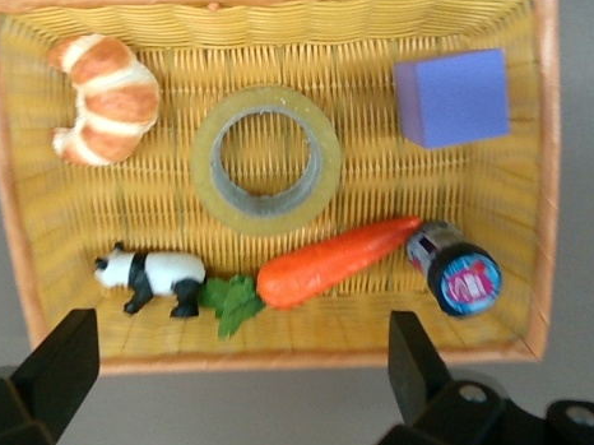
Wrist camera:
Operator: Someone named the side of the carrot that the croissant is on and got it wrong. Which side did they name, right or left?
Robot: Right.
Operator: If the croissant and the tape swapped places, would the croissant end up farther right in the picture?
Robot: Yes.
